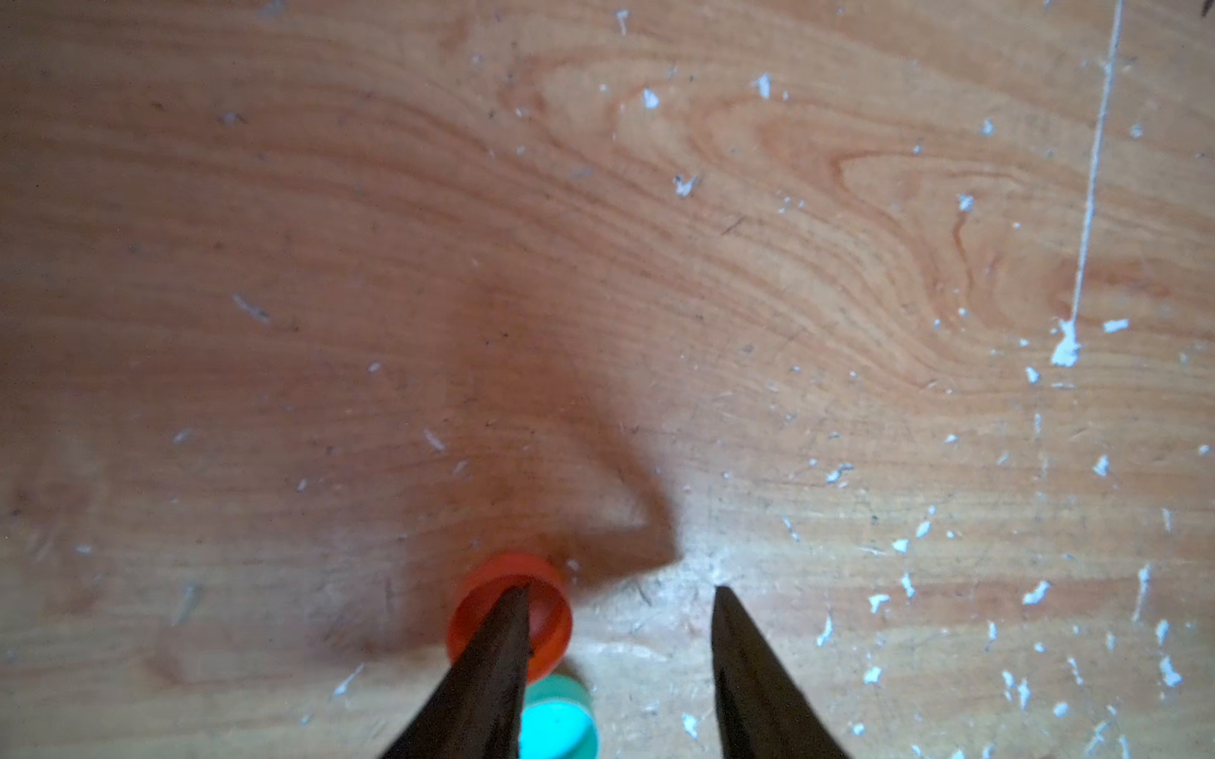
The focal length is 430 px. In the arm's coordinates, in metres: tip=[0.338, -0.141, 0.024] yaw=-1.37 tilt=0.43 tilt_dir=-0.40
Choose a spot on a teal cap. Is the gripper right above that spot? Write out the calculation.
Teal cap: pixel (559, 720)
Where the gripper would land: (605, 585)
Error right in the image ~ -0.012 m
Error up in the image ~ -0.026 m
Image right, in the arm's axes = (cos(yaw), sin(yaw)) = (cos(-1.37), sin(-1.37)) = (0.199, -0.980)
Image up, in the arm's axes = (-sin(yaw), cos(yaw)) = (0.980, 0.199)
Move = error right * image right + error up * image up = -0.012 * (0.199, -0.980) + (-0.026) * (0.980, 0.199) = (-0.028, 0.007) m
New position = tip + move = (0.338, -0.141) + (-0.028, 0.007) = (0.310, -0.134) m
Distance to move = sqrt((-0.028)**2 + 0.007**2) = 0.029 m
Lined up (within 0.02 m)? 0.029 >= 0.02, so no
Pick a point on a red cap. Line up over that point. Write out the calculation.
Red cap: pixel (548, 617)
Where the gripper would land: (605, 585)
Error right in the image ~ -0.015 m
Error up in the image ~ -0.002 m
Image right, in the arm's axes = (cos(yaw), sin(yaw)) = (cos(-1.37), sin(-1.37)) = (0.199, -0.980)
Image up, in the arm's axes = (-sin(yaw), cos(yaw)) = (0.980, 0.199)
Move = error right * image right + error up * image up = -0.015 * (0.199, -0.980) + (-0.002) * (0.980, 0.199) = (-0.005, 0.014) m
New position = tip + move = (0.338, -0.141) + (-0.005, 0.014) = (0.333, -0.127) m
Distance to move = sqrt((-0.005)**2 + 0.014**2) = 0.015 m
Lined up before the move (within 0.02 m)? 0.015 < 0.02, so yes
